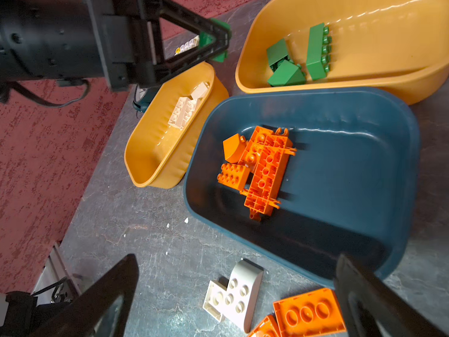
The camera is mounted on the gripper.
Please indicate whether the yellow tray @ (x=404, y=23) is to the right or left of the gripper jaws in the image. Right.
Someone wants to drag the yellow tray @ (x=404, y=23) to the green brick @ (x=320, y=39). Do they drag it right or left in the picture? Left.
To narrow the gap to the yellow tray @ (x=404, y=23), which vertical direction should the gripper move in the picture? Up.
